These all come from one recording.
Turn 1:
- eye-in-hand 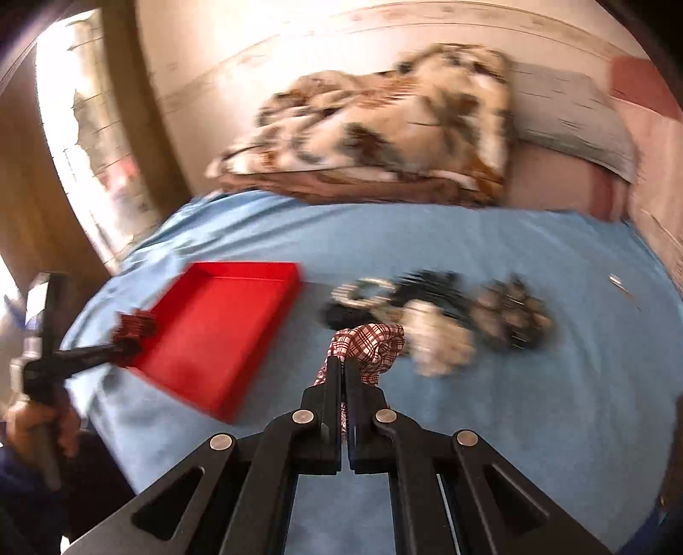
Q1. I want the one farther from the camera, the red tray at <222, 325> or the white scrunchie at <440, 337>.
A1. the red tray

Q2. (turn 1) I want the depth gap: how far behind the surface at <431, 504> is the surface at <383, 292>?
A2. around 30.2 centimetres

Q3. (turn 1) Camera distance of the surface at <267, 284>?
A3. around 39.7 centimetres

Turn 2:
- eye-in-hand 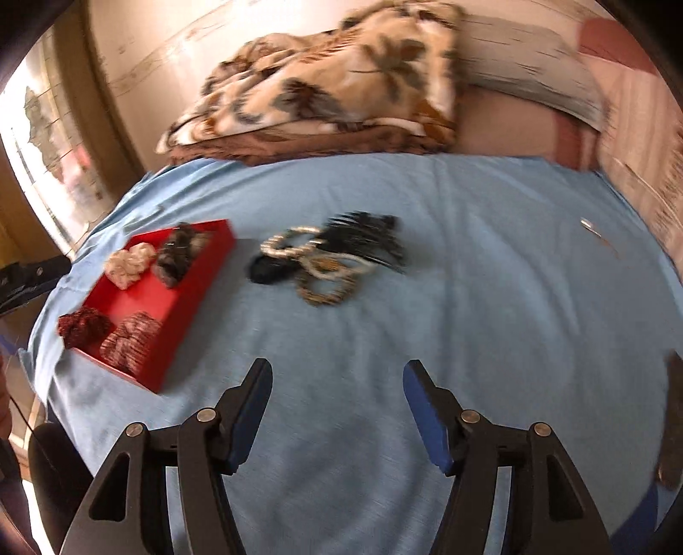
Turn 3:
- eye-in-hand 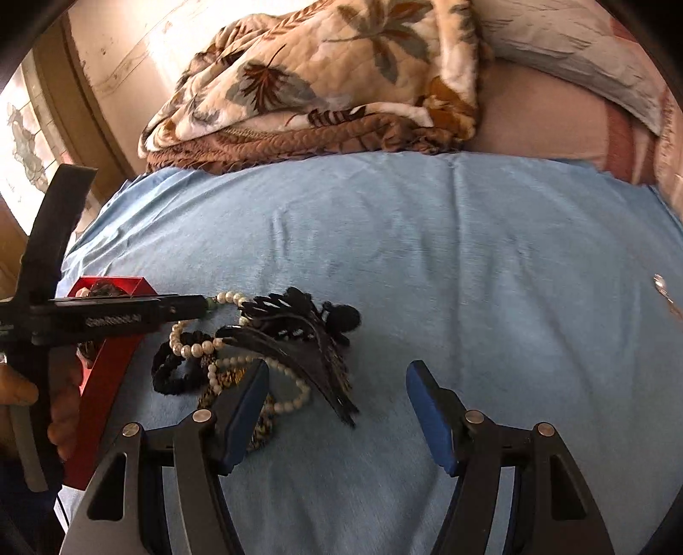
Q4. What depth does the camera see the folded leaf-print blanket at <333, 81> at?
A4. around 26.1 centimetres

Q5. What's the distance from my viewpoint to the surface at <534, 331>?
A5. around 13.3 centimetres

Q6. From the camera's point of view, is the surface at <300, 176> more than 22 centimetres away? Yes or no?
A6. yes

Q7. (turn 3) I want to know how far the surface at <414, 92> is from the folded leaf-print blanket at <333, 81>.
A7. around 11.3 centimetres

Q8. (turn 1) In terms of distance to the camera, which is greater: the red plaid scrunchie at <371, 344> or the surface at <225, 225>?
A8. the surface at <225, 225>

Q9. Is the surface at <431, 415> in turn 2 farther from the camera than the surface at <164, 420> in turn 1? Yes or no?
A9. no

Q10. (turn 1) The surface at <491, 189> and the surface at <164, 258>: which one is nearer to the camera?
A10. the surface at <491, 189>

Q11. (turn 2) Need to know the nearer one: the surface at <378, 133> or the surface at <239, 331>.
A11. the surface at <239, 331>

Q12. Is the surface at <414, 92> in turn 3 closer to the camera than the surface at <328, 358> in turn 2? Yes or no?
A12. no

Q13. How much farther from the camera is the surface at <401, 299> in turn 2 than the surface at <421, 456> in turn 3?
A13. 12.4 centimetres

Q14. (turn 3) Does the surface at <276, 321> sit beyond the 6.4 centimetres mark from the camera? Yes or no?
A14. yes

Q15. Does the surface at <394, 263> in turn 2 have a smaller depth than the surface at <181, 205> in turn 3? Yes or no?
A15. yes

